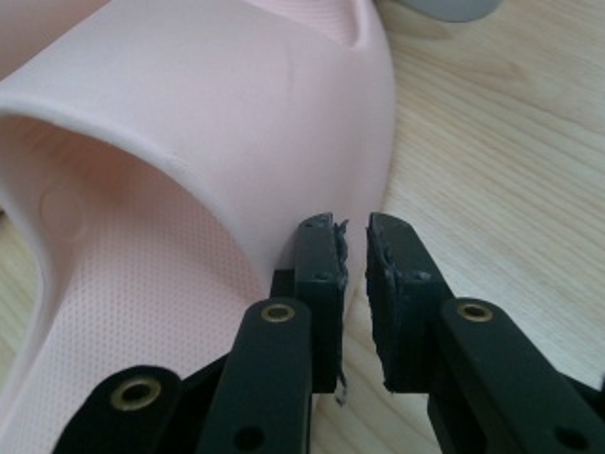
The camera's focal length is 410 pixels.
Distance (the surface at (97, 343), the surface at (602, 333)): 6.7 inches
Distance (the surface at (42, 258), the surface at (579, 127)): 7.8 inches
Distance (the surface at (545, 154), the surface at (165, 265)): 5.9 inches
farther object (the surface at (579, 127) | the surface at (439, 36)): the surface at (439, 36)
